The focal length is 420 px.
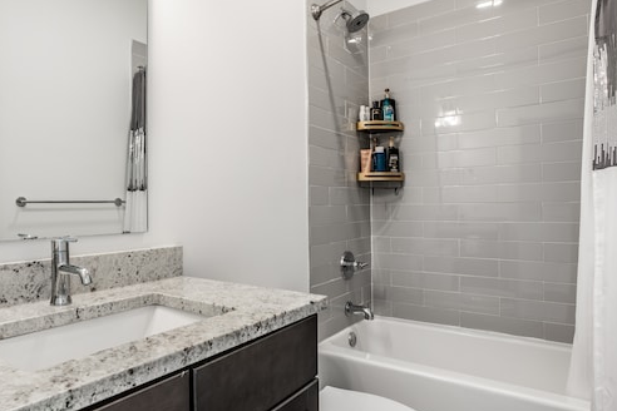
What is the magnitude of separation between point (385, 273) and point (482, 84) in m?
1.22

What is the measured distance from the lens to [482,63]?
237 cm

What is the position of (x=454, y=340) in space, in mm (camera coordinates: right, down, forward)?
(784, 730, 2338)

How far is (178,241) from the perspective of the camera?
1430 millimetres

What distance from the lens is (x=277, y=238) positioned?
72.7 inches

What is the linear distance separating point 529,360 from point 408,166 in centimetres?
119

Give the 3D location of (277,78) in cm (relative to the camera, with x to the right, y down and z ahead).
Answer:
(-14, -58, 187)

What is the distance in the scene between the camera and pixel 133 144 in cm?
131

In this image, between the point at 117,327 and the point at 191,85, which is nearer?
the point at 117,327

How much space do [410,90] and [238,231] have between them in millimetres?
1489

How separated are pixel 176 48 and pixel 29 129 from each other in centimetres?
59

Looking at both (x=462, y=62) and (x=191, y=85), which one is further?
(x=462, y=62)

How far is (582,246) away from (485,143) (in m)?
0.83

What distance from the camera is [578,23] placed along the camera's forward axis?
2.16m

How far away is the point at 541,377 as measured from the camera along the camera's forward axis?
2134 millimetres

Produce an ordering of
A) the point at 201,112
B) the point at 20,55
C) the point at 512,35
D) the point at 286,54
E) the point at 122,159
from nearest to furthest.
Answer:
the point at 20,55, the point at 122,159, the point at 201,112, the point at 286,54, the point at 512,35

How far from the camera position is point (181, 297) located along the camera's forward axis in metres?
1.11

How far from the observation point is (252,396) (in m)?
0.85

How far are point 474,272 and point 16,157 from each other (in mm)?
2223

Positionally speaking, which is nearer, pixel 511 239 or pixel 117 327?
pixel 117 327

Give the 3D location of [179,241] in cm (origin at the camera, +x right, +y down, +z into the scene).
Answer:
(-45, 13, 143)

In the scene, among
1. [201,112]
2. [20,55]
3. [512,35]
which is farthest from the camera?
[512,35]

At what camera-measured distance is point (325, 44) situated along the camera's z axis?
7.16 feet
